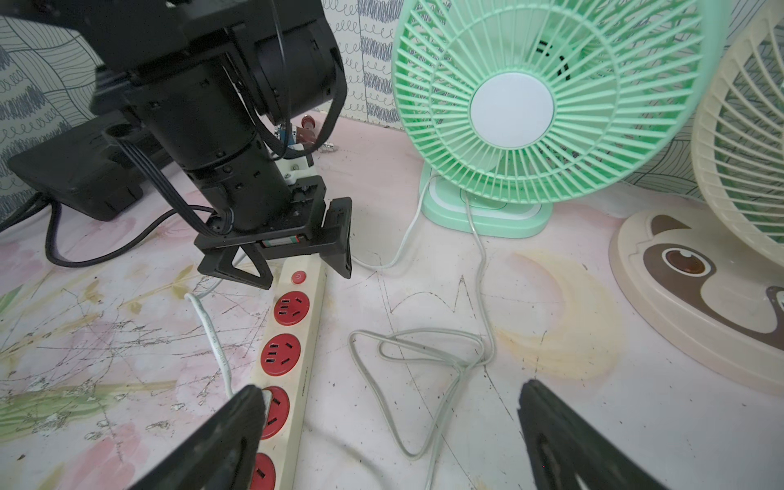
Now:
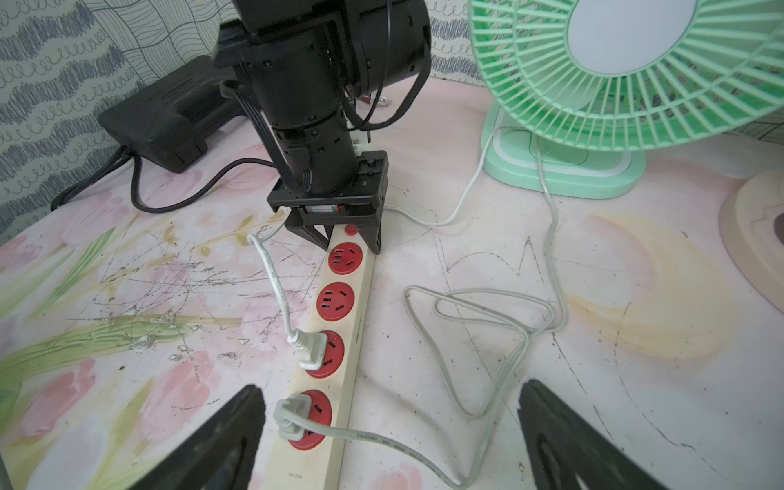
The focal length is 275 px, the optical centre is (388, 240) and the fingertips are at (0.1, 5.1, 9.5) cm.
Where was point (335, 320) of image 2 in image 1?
[280, 374]
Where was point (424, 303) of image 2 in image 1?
[369, 347]
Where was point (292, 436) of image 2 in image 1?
out of view
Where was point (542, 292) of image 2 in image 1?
[475, 327]
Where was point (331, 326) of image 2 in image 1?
[276, 382]
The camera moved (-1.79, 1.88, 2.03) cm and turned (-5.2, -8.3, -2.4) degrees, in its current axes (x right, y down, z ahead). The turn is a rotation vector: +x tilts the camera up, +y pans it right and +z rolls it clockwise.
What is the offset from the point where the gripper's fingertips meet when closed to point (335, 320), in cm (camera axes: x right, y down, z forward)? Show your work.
Same point in image 1: (280, 374)
Lens distortion: small, but non-square pixels can throw off triangulation
Depth by eye: about 25.0 cm
Right of the camera: about -4.8 cm
Down from the camera: about 6.8 cm
From the fingertips = (right, down, depth) - fingertips = (-4.8, 6.8, 25.0) - (0.1, 5.1, 9.5) = (-4.9, 1.7, 15.5) cm
Is that point where the fingertips would close? no
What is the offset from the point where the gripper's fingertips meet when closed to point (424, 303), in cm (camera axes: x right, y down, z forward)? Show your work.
Same point in image 1: (369, 347)
Lens distortion: small
With the camera's turn undone = (369, 347) rotated by (5.2, 8.3, 2.4) degrees = (405, 319)
Disparity in x = 405 - 424 = -19 px
Pixels from centre = 405 - 388 = 17 px
Depth = (focal length * move right - pixels from centre * move ahead) / disparity = (275 * (-1.79) - 17 * 2.03) / (-19) = (-492.25 - 34.51) / (-19) = -526.76 / (-19) = 27.7 cm
Right of the camera: about 3.7 cm
Down from the camera: about 5.9 cm
From the fingertips = (right, down, depth) - fingertips = (3.7, 5.9, 27.7) - (0.1, 5.1, 9.5) = (3.6, 0.8, 18.2) cm
Is that point where the fingertips would close? no
